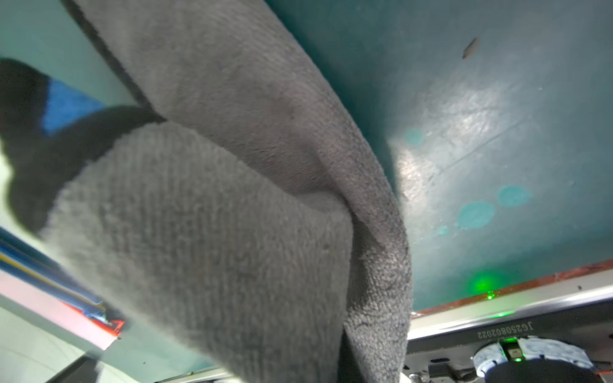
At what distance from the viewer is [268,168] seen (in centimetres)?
10.5

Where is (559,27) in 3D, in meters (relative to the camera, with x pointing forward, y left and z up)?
(0.071, -0.085, 0.051)

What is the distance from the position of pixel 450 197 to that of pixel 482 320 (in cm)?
9.7

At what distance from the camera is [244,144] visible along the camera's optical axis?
0.345 ft

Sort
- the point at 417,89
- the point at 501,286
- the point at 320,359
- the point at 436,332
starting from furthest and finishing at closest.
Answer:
the point at 436,332
the point at 501,286
the point at 417,89
the point at 320,359

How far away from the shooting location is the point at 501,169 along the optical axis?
0.10 m

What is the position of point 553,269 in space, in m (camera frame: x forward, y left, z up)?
(0.120, -0.139, -0.042)

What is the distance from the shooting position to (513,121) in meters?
0.09

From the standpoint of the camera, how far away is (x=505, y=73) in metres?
0.08

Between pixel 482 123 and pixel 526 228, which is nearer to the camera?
pixel 482 123

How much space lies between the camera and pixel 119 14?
9.6 cm

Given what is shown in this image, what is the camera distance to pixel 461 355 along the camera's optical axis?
0.17 meters

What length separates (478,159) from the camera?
98 mm

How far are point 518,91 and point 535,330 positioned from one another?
0.485 ft

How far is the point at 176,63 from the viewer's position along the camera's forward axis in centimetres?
9.9

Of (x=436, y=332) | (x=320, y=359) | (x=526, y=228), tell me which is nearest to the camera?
(x=320, y=359)

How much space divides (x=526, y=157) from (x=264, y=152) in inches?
4.60

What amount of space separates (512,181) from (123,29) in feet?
0.64

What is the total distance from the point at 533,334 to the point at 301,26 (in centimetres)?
21.7

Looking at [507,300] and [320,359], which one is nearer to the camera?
[320,359]

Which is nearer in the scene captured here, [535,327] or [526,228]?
[526,228]

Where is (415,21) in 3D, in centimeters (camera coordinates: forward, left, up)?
(7.9, -4.0, 5.8)

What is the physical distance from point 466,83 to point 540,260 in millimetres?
108
